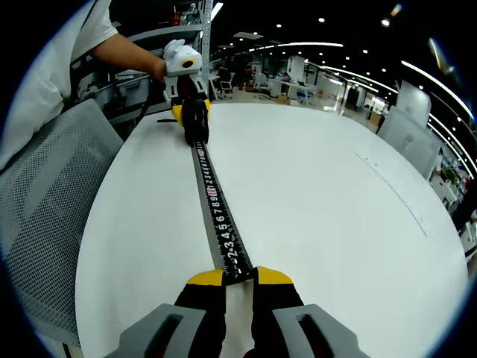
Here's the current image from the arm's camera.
* **breadth of the tape measure at (232,259) (cm):** 2.9
